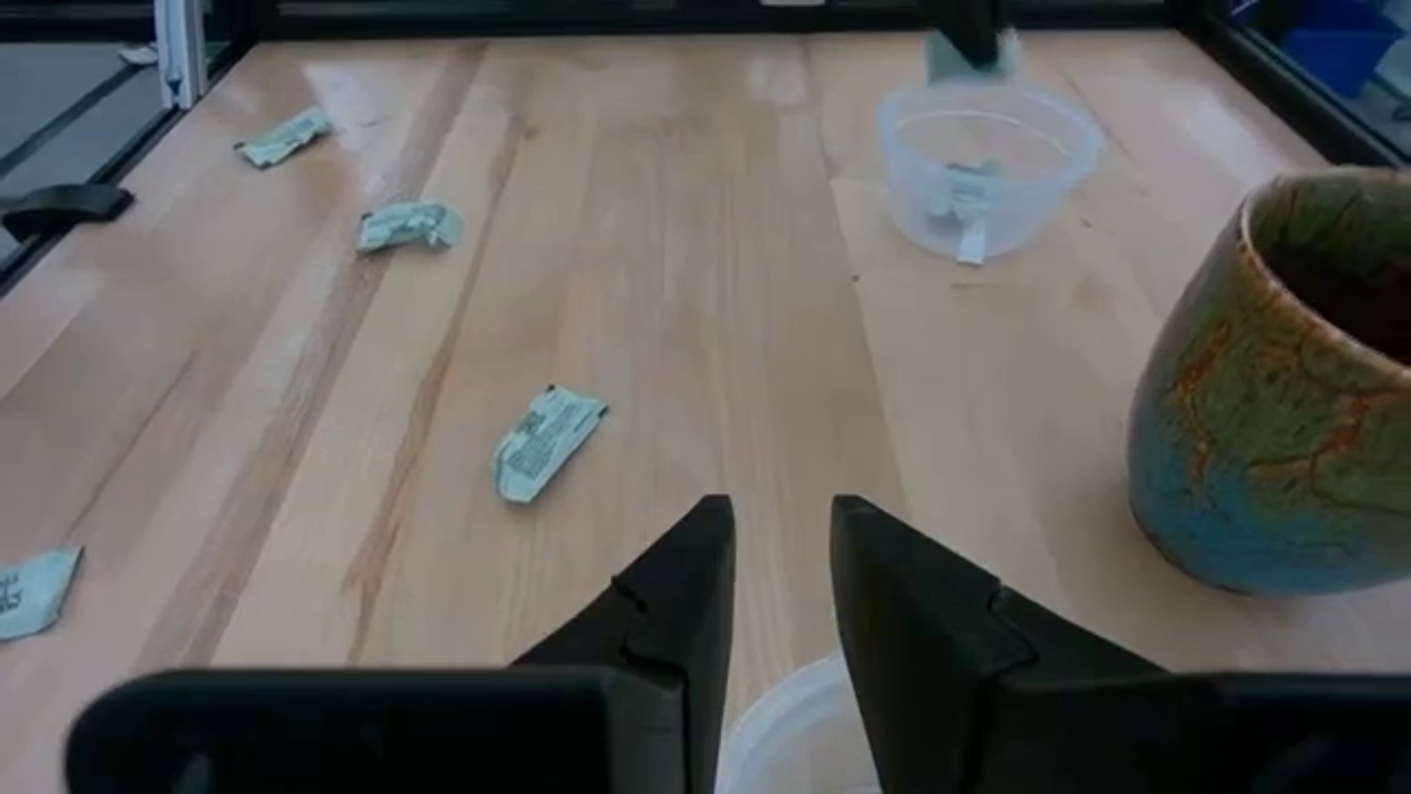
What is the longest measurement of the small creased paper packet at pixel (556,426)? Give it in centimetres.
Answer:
5.2 centimetres
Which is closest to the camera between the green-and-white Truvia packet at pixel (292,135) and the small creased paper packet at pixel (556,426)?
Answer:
the small creased paper packet
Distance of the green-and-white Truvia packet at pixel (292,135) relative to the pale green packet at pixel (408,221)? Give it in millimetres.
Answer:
146 millimetres
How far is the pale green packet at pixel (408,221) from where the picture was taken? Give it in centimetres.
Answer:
37.1 centimetres
